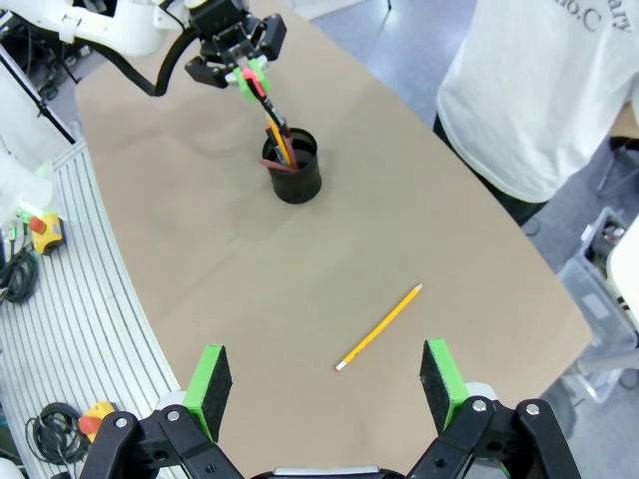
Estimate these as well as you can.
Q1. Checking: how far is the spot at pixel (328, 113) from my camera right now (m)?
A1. 0.658

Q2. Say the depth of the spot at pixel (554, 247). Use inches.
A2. 57.4

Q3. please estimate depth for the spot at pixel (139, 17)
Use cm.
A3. 38.8

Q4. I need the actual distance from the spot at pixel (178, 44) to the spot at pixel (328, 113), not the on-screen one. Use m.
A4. 0.325

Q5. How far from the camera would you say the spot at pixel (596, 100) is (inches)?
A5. 16.5

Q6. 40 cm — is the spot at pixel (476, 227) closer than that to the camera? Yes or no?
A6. No

